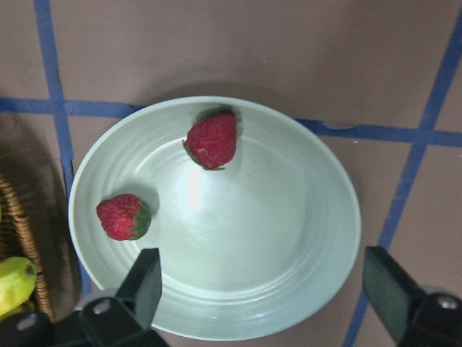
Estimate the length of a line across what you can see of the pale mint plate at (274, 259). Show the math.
Real size: about 19.2 cm
Edge pixels: (101, 136), (331, 298)
Apparent size = sqrt((331 - 101)^2 + (298 - 136)^2) = 281 px
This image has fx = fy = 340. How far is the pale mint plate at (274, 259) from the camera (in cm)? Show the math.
Distance = focal length * real size / apparent size = 340 * 19.2 / 281 = 23.2 cm
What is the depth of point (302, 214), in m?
0.238
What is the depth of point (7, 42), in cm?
20.7
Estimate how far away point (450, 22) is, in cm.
18.3
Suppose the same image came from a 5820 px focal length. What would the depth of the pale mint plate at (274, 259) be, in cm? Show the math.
Distance = focal length * real size / apparent size = 5820 * 19.2 / 281 = 397.7 cm
